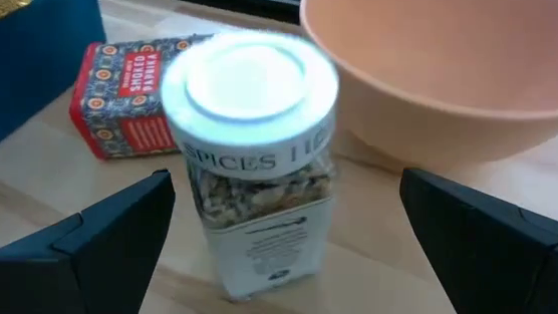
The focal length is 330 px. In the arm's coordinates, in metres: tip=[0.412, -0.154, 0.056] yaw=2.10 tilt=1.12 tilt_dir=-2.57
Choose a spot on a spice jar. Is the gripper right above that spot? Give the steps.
Spice jar: at (252, 165)
Spot straight below the gripper: (295, 187)
Error right in the picture ≈ -0.010 m
Error up in the picture ≈ -0.016 m (measured parallel to the ground, though from here the point appears above the landing spot)
Picture right, in the arm's axes = (cos(yaw), sin(yaw)) = (cos(2.10), sin(2.10)) = (-0.505, 0.863)
Picture up, in the arm's axes = (-sin(yaw), cos(yaw)) = (-0.863, -0.505)
Move = error right · picture right + error up · picture up = -0.010 · (-0.505, 0.863) + (-0.016) · (-0.863, -0.505) = (0.019, -0.001) m
New position = tip + move = (0.412, -0.154) + (0.019, -0.001) = (0.431, -0.155) m
Length of the move = √(0.019² + (-0.001)²) = 0.019 m
Lined up (within 0.02 m)? 0.019 < 0.02, so yes
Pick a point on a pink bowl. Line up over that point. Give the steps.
Pink bowl: at (448, 44)
Spot straight below the gripper: (295, 187)
Error right in the picture ≈ 0.109 m
Error up in the picture ≈ 0.129 m
Picture right, in the arm's axes = (cos(yaw), sin(yaw)) = (cos(2.10), sin(2.10)) = (-0.505, 0.863)
Picture up, in the arm's axes = (-sin(yaw), cos(yaw)) = (-0.863, -0.505)
Move = error right · picture right + error up · picture up = 0.109 · (-0.505, 0.863) + 0.129 · (-0.863, -0.505) = (-0.166, 0.029) m
New position = tip + move = (0.412, -0.154) + (-0.166, 0.029) = (0.246, -0.125) m
Length of the move = √((-0.166)² + 0.029²) = 0.169 m
Lined up before the move (within 0.02 m)? 0.169 ≥ 0.02, so no
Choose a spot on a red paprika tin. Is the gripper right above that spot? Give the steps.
Red paprika tin: at (127, 94)
Spot straight below the gripper: (295, 187)
Error right in the picture ≈ -0.086 m
Error up in the picture ≈ 0.075 m
Picture right, in the arm's axes = (cos(yaw), sin(yaw)) = (cos(2.10), sin(2.10)) = (-0.505, 0.863)
Picture up, in the arm's axes = (-sin(yaw), cos(yaw)) = (-0.863, -0.505)
Move = error right · picture right + error up · picture up = -0.086 · (-0.505, 0.863) + 0.075 · (-0.863, -0.505) = (-0.021, -0.112) m
New position = tip + move = (0.412, -0.154) + (-0.021, -0.112) = (0.391, -0.266) m
Length of the move = √((-0.021)² + (-0.112)²) = 0.114 m
Lined up (within 0.02 m)? 0.114 ≥ 0.02, so no
